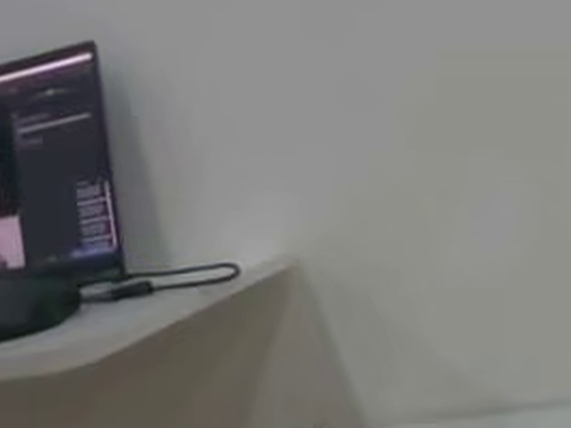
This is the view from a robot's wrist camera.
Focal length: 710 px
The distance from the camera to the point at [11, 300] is 55cm.
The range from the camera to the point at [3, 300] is 55cm.
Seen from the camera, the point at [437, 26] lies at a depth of 69cm.
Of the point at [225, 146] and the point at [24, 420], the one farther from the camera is the point at [24, 420].
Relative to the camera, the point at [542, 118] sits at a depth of 66cm.
